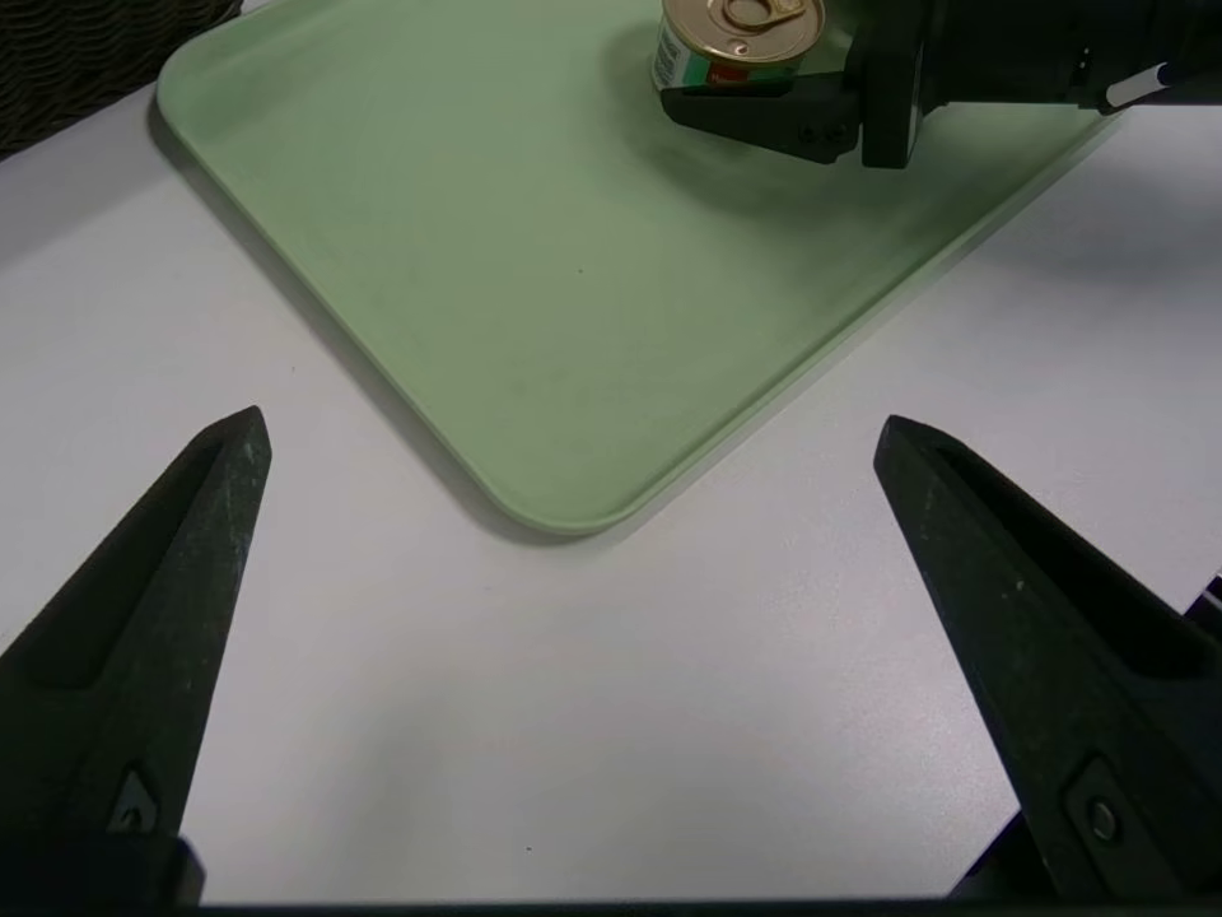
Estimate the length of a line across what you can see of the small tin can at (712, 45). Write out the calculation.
True size: about 6.1 cm
Opposite edges: (658, 45), (812, 45)
Apparent size = 812 - 658 = 154 px
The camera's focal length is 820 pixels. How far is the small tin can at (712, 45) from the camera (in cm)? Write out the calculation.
Distance from the camera = focal length * true size / apparent size = 820 * 6.1 / 154 = 32.5 cm
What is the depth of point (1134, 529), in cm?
28.5
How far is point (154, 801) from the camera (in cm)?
7.8
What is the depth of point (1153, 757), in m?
0.07
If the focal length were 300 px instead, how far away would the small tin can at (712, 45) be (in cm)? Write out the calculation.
Distance from the camera = focal length * true size / apparent size = 300 * 6.1 / 154 = 11.9 cm
